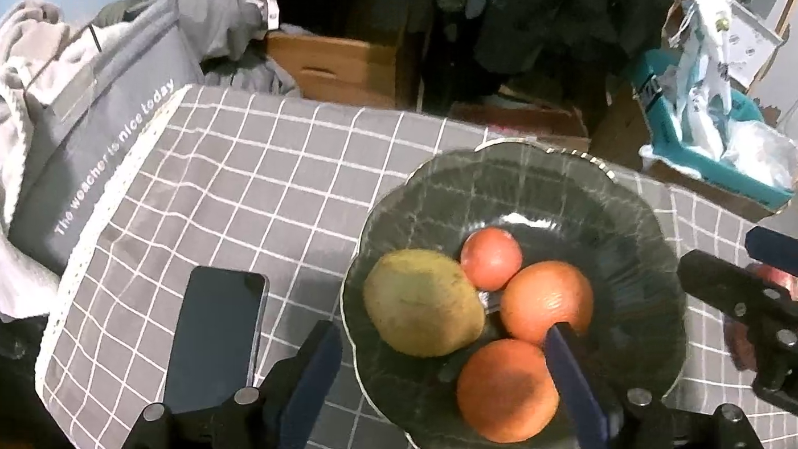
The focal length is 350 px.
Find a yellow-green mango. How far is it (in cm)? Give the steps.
Location: (424, 302)
Opposite edges: (393, 251), (451, 353)
Size in the image = √((451 - 393)² + (353 - 251)²) = 117 px
Real size ≈ 7.1 cm
Depth = focal length · real size / size in the image = 350 · 7.1 / 117 = 21.2 cm
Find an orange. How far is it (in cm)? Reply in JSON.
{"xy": [545, 302], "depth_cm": 20.5}
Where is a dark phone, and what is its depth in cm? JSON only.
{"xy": [216, 333], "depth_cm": 21.6}
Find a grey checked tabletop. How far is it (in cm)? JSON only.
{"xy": [261, 190], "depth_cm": 28.5}
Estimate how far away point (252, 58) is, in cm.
61.8
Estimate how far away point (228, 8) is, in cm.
44.0
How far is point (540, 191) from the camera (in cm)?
29.7
